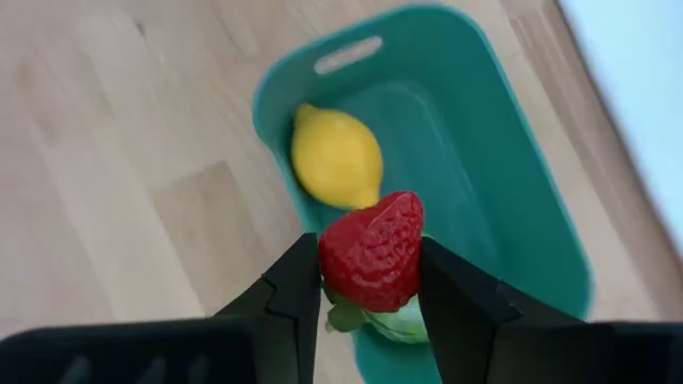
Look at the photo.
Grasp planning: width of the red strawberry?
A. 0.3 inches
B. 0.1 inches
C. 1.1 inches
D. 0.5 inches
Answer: C
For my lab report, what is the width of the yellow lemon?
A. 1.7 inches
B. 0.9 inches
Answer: A
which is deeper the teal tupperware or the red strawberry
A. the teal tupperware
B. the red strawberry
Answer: A
